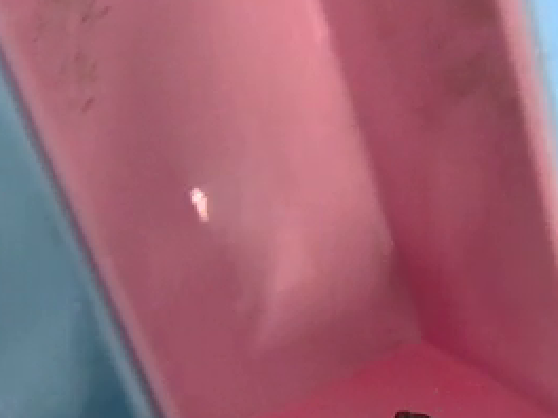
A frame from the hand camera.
1. So how far away from us is the surface at (366, 64) in this picture?
(1) 4.9 inches
(2) 7.2 inches
2
2. Length of the straight line joining the surface at (366, 129) and the surface at (470, 313)?
(1) 1.9 inches
(2) 0.9 inches
1
3. Could you estimate how far the surface at (470, 313) is from the camera?
(1) 7.2 inches
(2) 3.4 inches
1
4. From the surface at (343, 195), how far is the surface at (250, 117)?
(1) 0.3 inches
(2) 0.6 inches
(3) 0.2 inches
(4) 1.2 inches
4
5. From this vantage point, how far off is the surface at (343, 195)?
(1) 8.0 inches
(2) 33.3 inches
(3) 67.8 inches
(4) 16.3 inches
1
6. What's the z-distance of the surface at (404, 11) from the camera?
(1) 6.3 inches
(2) 13.6 inches
1
